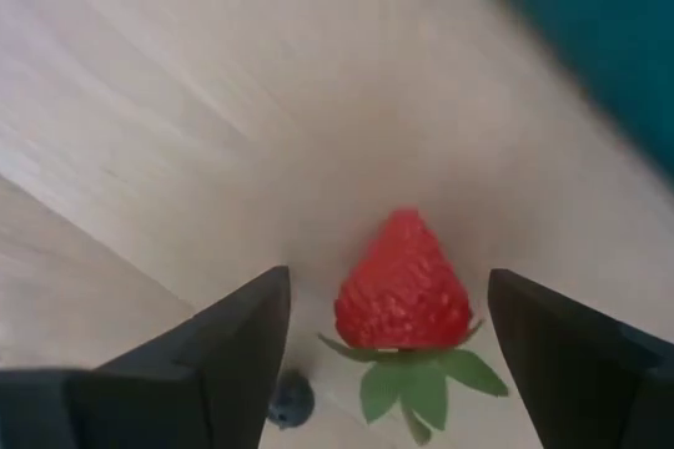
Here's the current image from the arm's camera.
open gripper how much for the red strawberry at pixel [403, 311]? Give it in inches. 1.0 inches.
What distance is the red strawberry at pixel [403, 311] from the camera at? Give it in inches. 3.7 inches.
